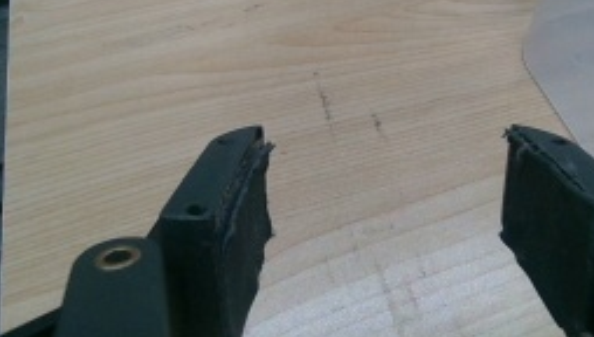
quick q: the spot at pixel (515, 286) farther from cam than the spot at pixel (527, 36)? no
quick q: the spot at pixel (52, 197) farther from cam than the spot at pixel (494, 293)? yes
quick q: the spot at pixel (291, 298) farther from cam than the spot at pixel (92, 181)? no
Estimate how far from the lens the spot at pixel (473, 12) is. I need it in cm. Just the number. 25.7
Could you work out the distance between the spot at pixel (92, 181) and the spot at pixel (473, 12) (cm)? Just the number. 20.6
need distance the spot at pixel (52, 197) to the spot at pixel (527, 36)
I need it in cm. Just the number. 22.9
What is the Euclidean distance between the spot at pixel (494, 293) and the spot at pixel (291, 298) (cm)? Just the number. 7.8
